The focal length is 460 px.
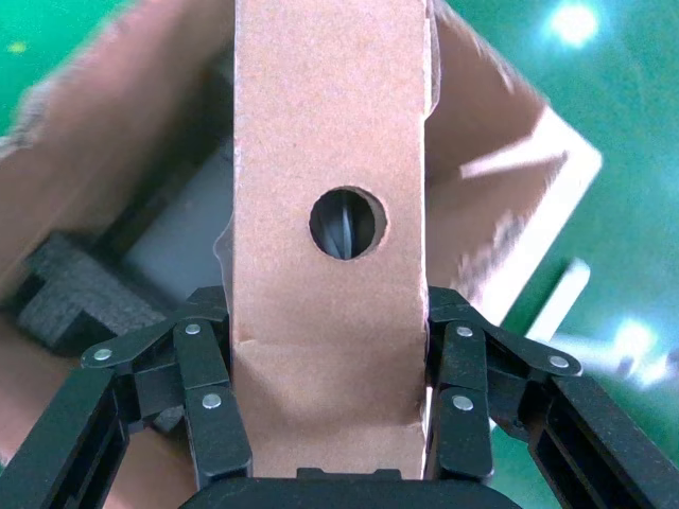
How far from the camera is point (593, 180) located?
0.660m

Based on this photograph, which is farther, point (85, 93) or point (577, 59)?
point (577, 59)

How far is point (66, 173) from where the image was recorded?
35.4 cm

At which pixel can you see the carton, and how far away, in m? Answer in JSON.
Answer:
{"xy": [90, 138], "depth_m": 0.352}

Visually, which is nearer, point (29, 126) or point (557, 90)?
point (29, 126)

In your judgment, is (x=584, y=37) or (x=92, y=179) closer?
(x=92, y=179)

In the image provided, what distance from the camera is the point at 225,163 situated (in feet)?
1.772

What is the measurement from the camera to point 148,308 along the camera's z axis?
41.6cm

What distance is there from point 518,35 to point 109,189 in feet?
1.767

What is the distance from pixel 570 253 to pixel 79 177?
60.7cm

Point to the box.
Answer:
[329,127]

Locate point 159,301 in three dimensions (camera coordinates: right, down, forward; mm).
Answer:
(-211, 55, 525)

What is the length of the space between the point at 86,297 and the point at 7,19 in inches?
12.14

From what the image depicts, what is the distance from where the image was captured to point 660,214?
68.9cm

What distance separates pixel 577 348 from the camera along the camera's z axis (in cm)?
66.7

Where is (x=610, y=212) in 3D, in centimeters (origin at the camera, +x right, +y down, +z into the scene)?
(37.1, -5.8, 66.9)

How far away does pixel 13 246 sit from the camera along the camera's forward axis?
356mm

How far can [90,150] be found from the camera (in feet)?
1.190

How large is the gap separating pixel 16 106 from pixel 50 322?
236 millimetres
